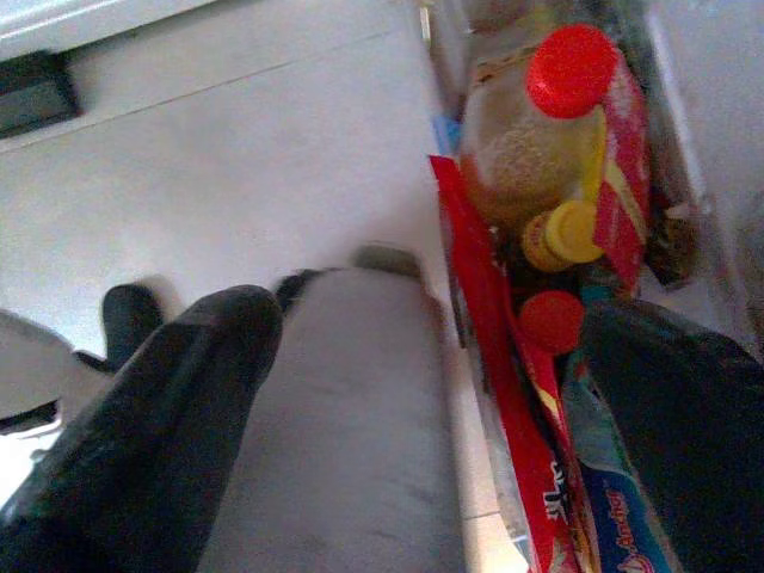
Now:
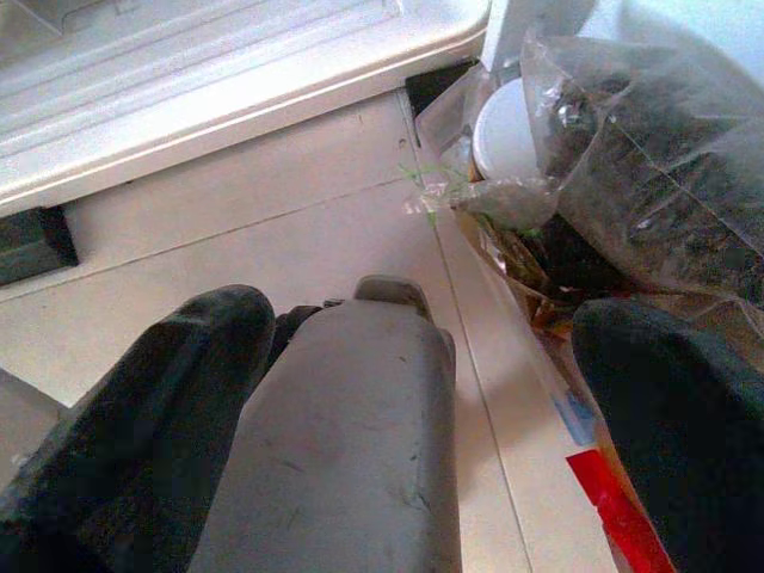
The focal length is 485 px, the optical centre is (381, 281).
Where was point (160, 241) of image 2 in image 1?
[164, 90]
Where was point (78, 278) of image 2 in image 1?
[85, 127]
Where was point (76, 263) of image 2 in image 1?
[84, 111]
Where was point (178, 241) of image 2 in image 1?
[181, 90]
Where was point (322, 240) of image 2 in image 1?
[316, 86]
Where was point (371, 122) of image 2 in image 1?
out of view
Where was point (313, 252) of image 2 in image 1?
[307, 97]
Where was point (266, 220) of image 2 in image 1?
[264, 69]
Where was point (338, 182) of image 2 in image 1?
[330, 33]
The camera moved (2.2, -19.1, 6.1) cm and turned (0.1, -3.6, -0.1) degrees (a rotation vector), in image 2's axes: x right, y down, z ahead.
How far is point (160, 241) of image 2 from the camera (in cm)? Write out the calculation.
Same point in image 1: (164, 90)
Lens distortion: small
Without the rotation = (164, 90) rotated by (-0.1, 3.6, 0.1) degrees = (200, 95)
Parallax in y = 95 - 241 = -146 px
Pixels from centre = 95 - 281 = -186 px
Depth = (focal length * move down - pixels from centre * move ahead) / parallax = (485 * (-19.1) - (-186) * 6.1) / (-146) = (-9263.5 - (-1134.6)) / (-146) = -8128.9 / (-146) = 55.7 cm
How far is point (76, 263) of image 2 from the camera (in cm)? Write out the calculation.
Same point in image 1: (84, 111)
Lens distortion: small
Without the rotation = (84, 111) rotated by (-0.1, 3.6, 0.1) degrees = (125, 117)
Parallax in y = 117 - 263 = -146 px
Pixels from centre = 117 - 281 = -164 px
Depth = (focal length * move down - pixels from centre * move ahead) / parallax = (485 * (-19.1) - (-164) * 6.1) / (-146) = (-9263.5 - (-1000.4)) / (-146) = -8263.1 / (-146) = 56.6 cm
